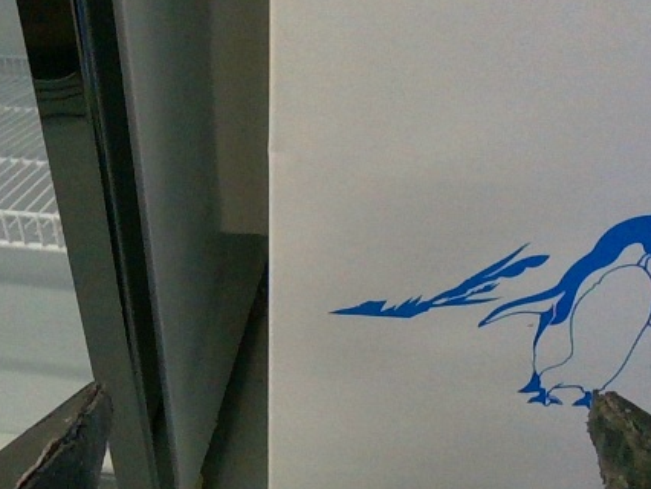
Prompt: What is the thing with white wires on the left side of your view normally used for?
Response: It is a wire shelf, normally used for holding items while letting air flow around them.

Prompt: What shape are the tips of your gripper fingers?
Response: They taper to blunt, angled points.

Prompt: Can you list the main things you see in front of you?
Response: I see a white panel with a blue drawing, a dark-edged glass-fronted unit with a white wire rack inside, and my two gripper fingertips.

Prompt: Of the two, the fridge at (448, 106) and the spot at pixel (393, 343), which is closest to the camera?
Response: the fridge at (448, 106)

